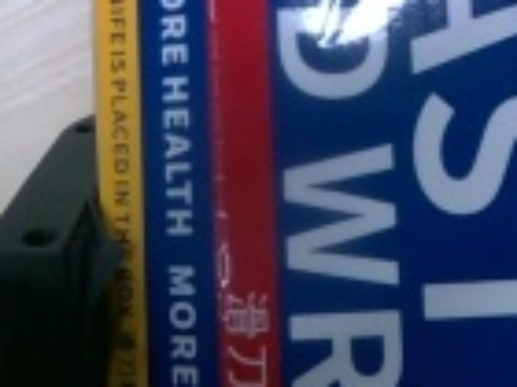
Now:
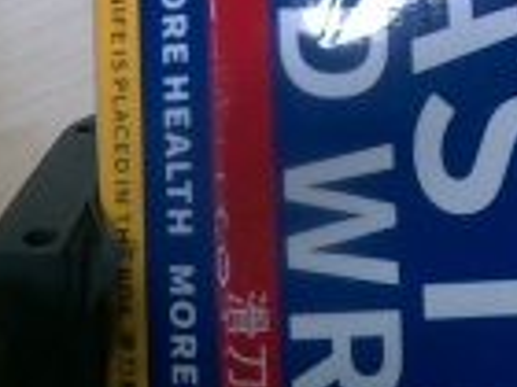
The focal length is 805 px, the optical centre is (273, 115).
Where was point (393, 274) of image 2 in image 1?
moved
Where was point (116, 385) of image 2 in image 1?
on the gripper
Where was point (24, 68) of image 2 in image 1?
out of view
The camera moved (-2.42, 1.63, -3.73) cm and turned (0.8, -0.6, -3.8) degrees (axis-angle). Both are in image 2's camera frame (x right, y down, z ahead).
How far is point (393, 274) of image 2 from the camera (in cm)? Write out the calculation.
Same point in image 1: it moved, so can't triangulate
Depth by eye ≈ 7.9 cm
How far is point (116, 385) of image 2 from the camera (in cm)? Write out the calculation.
Same point in image 1: it moves with the camera, so can't triangulate
Depth by eye ≈ 7.8 cm
